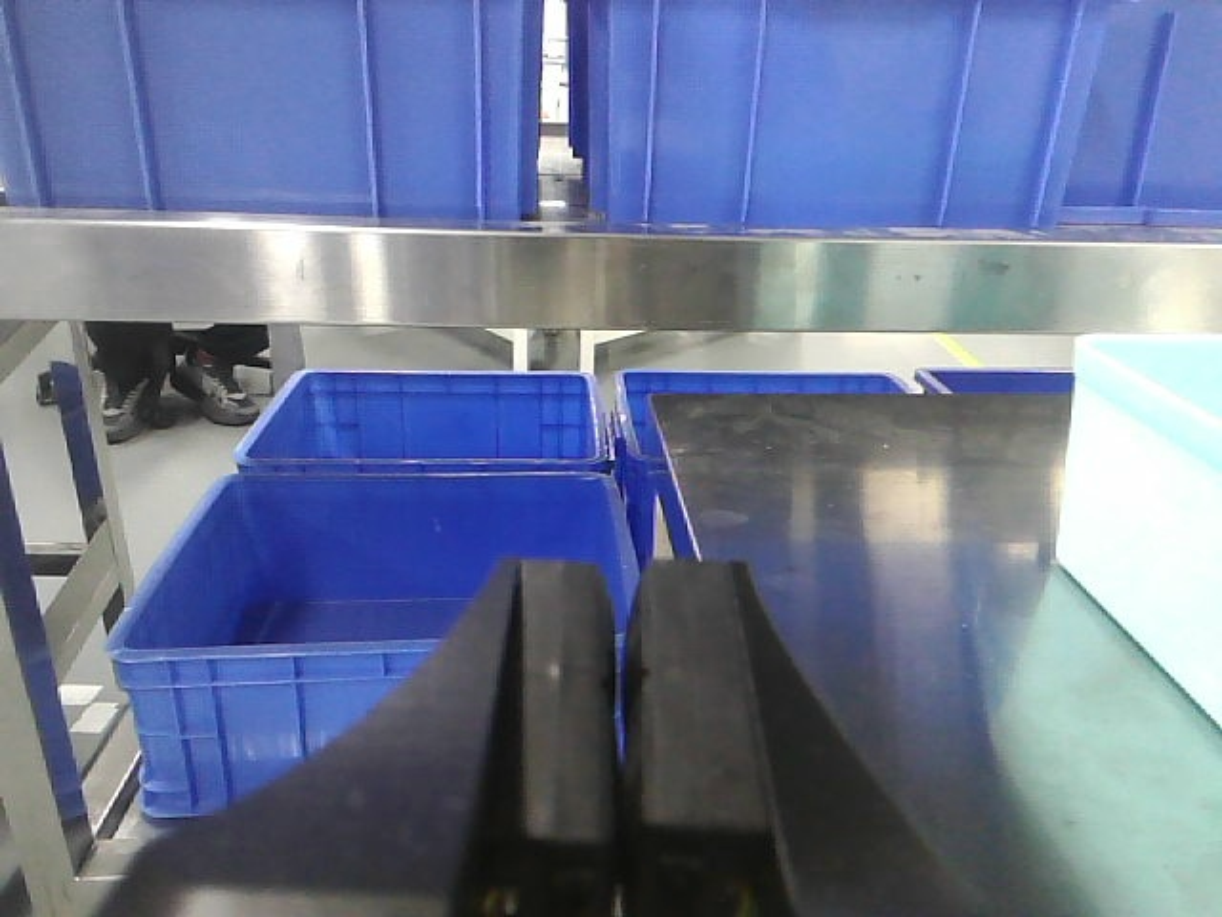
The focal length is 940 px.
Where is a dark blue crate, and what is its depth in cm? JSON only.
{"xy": [302, 593], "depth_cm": 103.5}
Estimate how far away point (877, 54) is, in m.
0.602
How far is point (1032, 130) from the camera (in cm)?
63.2
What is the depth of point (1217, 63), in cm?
66.6
